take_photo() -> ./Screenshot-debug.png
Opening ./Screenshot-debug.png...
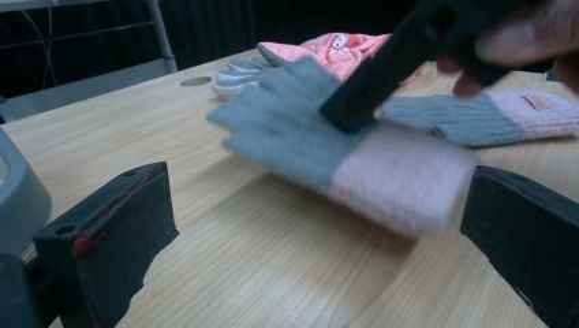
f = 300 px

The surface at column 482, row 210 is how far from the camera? 8 cm
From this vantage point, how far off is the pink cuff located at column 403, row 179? 14 cm
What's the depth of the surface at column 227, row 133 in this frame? 30 cm
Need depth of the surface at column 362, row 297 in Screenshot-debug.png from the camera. 14 cm
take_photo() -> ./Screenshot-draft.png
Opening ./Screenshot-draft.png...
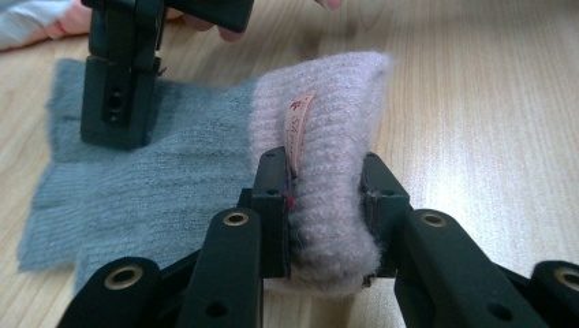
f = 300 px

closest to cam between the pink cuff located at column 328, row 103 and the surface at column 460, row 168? The pink cuff located at column 328, row 103
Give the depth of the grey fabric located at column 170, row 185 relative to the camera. 12 cm
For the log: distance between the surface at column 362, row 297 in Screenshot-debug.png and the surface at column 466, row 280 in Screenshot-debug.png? 5 cm
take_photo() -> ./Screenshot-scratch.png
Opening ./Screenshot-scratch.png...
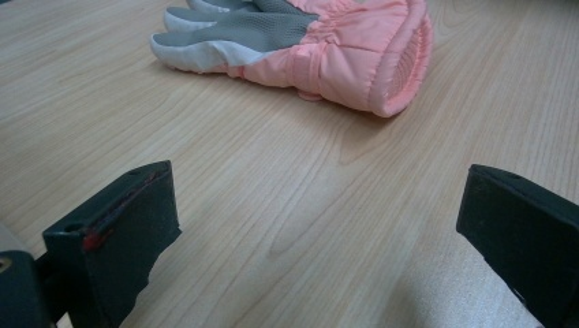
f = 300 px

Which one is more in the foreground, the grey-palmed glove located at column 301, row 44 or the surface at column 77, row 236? The surface at column 77, row 236
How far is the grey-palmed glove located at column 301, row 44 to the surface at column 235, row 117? 6 cm
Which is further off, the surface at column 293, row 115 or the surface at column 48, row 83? The surface at column 48, row 83
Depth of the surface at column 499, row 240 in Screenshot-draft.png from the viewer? 11 cm
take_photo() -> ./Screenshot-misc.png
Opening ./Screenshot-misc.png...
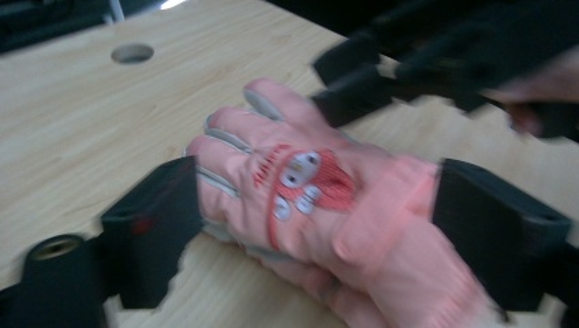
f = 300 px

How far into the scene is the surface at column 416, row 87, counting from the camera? 13 cm
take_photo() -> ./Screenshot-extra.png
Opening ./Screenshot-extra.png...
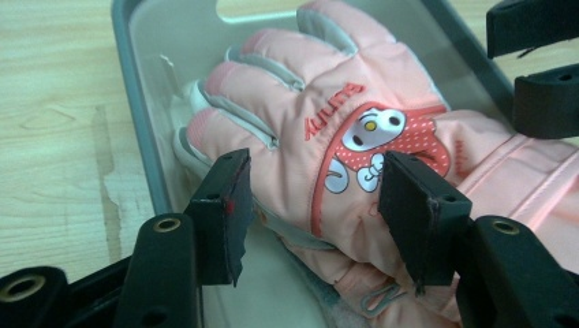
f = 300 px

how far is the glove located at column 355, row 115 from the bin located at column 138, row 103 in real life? 9 cm
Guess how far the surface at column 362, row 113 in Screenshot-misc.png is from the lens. 15 cm
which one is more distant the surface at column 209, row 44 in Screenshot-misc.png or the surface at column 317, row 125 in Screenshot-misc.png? The surface at column 209, row 44 in Screenshot-misc.png
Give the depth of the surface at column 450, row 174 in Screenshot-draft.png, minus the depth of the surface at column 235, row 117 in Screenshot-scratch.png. -6 cm
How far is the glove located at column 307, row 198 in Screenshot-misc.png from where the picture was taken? 16 cm
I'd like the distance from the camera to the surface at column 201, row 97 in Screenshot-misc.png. 33 cm
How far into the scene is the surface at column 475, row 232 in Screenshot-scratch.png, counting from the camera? 8 cm
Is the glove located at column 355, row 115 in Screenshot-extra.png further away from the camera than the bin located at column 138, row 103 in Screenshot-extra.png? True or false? False
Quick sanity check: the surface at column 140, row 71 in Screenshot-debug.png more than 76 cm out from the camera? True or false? True
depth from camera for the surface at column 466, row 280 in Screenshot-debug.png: 14 cm
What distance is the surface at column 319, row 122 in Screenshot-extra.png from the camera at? 10 cm
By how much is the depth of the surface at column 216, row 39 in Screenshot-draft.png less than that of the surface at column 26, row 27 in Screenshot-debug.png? 103 cm
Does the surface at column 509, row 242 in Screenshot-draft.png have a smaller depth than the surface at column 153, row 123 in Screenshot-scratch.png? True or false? True
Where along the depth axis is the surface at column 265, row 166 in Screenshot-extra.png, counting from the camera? 10 cm
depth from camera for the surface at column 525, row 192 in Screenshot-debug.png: 7 cm
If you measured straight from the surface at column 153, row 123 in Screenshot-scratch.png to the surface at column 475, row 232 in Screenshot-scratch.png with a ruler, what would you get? 18 cm
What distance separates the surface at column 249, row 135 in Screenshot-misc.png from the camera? 19 cm
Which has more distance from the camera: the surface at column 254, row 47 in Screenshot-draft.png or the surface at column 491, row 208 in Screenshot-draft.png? The surface at column 254, row 47 in Screenshot-draft.png
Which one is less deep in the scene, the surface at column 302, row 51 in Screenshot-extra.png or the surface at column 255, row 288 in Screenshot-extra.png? The surface at column 302, row 51 in Screenshot-extra.png
